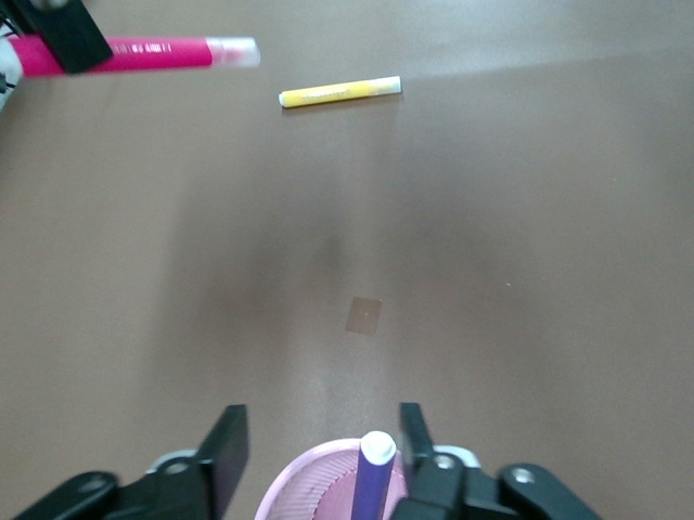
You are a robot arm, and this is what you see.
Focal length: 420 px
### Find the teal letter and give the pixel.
teal letter not visible

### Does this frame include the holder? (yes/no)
yes

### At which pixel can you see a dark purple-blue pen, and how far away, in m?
(373, 482), 0.141 m

